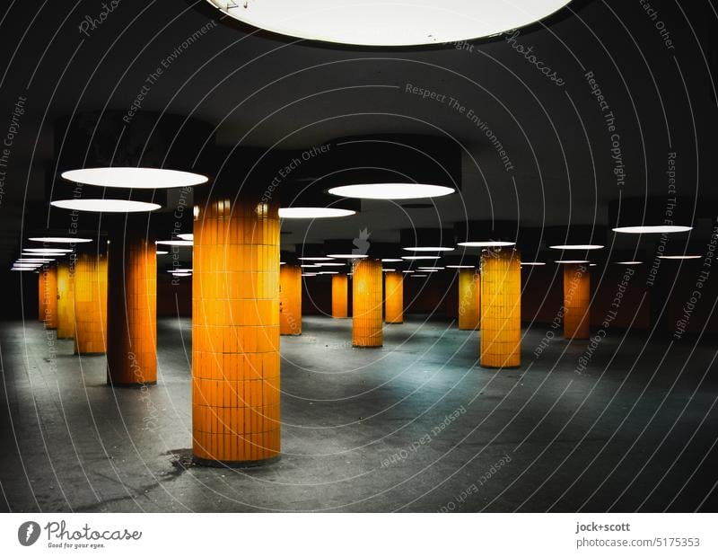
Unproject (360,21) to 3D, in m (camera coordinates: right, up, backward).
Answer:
(0.01, 2.09, -4.96)

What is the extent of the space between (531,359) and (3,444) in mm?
18906

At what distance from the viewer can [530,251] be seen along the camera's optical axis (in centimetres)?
2356

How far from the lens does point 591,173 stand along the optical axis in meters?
12.6

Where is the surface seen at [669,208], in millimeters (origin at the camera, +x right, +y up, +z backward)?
(7425, 1661, -14617)

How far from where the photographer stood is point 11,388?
17516 millimetres

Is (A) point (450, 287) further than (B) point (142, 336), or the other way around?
(A) point (450, 287)

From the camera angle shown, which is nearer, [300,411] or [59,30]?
[59,30]

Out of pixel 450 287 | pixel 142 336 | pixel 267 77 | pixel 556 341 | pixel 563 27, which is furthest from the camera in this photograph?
pixel 450 287

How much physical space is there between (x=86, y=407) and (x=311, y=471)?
768 centimetres

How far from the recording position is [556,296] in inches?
1885

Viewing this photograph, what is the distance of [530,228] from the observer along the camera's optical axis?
74.0 feet

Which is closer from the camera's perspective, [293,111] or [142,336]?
[293,111]

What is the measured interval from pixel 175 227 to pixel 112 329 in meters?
3.53

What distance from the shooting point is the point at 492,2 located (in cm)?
454

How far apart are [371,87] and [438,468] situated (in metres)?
5.93

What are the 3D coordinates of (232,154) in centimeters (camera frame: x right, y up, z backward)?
(-200, 196, -971)

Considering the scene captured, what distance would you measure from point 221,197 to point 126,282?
9045mm

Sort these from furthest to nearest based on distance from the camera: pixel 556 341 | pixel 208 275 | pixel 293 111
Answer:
pixel 556 341 > pixel 208 275 > pixel 293 111

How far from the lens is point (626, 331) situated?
4075 centimetres

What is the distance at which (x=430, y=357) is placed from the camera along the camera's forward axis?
25.2 m

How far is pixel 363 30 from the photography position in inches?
204

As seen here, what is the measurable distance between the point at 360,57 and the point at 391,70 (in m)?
0.50
